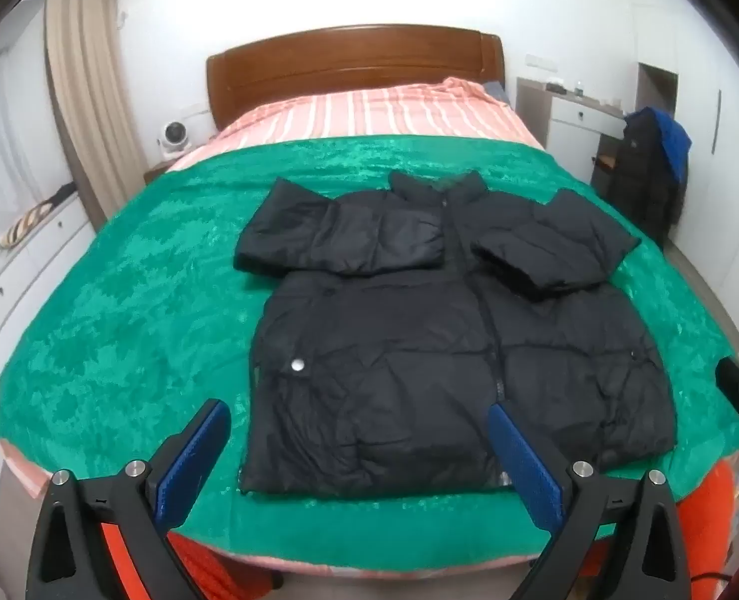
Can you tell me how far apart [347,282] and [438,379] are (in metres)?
0.197

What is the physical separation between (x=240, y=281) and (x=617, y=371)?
550mm

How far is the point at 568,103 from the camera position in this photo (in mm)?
1240

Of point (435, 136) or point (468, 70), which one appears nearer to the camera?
point (435, 136)

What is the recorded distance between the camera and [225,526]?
8.39 inches

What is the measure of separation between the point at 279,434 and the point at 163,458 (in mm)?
201

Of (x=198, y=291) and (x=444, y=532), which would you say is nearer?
(x=444, y=532)

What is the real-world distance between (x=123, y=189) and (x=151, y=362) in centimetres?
230.6

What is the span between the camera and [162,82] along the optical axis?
1.499 metres

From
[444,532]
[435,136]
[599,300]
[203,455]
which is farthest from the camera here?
[435,136]

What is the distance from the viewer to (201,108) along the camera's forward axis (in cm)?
171.1

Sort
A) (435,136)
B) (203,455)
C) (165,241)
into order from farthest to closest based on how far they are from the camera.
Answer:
(435,136) → (165,241) → (203,455)

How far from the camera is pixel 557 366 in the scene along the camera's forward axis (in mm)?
271

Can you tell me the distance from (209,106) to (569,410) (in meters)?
2.501

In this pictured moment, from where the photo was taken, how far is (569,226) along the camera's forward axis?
17.20 inches

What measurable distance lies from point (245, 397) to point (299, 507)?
0.462ft

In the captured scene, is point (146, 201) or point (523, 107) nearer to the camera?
point (146, 201)

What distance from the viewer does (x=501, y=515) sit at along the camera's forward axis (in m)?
0.215

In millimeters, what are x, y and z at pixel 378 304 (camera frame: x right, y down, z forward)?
(10, 5, 358)

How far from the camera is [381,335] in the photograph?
31.5cm

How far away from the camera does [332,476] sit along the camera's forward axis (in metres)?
0.235

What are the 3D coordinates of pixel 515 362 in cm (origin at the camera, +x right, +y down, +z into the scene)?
(14.4, 6.0, 27.5)

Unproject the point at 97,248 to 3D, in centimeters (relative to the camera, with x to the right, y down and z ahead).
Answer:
(-82.8, -17.2, 66.1)
